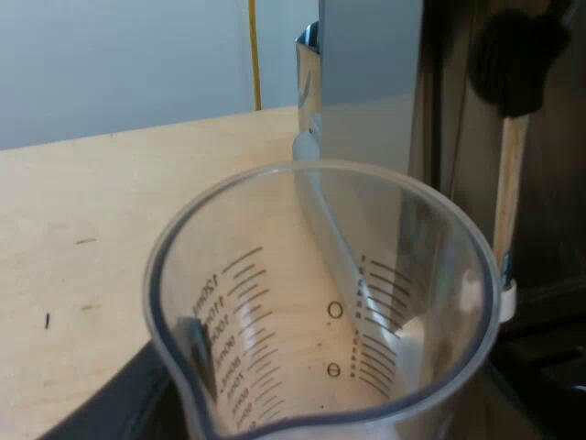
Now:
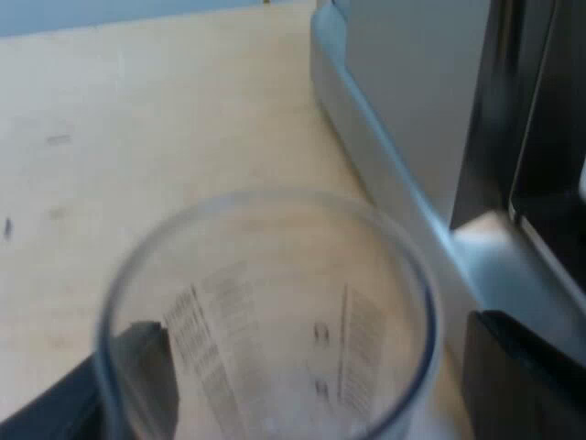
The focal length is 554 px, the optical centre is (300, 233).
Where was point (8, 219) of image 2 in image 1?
[48, 313]
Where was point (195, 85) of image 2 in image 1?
[198, 189]
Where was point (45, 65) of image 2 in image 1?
[71, 172]
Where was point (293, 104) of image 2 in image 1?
[279, 205]
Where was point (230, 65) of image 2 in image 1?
[227, 169]
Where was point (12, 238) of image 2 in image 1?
[51, 330]
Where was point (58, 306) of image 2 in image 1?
[91, 388]
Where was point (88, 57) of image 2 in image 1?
[107, 164]
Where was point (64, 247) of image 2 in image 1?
[94, 337]
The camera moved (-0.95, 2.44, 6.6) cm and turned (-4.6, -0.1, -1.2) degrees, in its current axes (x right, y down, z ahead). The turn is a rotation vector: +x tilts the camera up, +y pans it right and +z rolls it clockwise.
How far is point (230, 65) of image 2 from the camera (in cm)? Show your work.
Same point in image 1: (227, 169)
Lens distortion: small
Corrected for the turn = (227, 169) rotated by (4.6, 0.1, 1.2) degrees = (229, 122)
Parallax in y = 122 − 65 = 57 px
Pixels from centre = 122 − 233 = -111 px
Depth = (focal length × move down − pixels from centre × move ahead) ÷ parallax = (554 × 2.44 − (-111) × 6.6) ÷ 57 = (1351.76 − (-732.6)) ÷ 57 = 2084.36 ÷ 57 = 36.6 cm
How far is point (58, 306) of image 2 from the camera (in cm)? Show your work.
Same point in image 1: (91, 388)
Lens distortion: small
Corrected for the turn = (91, 388) rotated by (4.6, 0.1, 1.2) degrees = (93, 337)
Parallax in x = 93 − 58 = 35 px
Pixels from centre = 93 − 300 = -207 px
Depth = (focal length × move right − pixels from centre × move ahead) ÷ parallax = (554 × (-0.95) − (-207) × 6.6) ÷ 35 = (-526.3 − (-1366.2)) ÷ 35 = 839.9 ÷ 35 = 24.0 cm
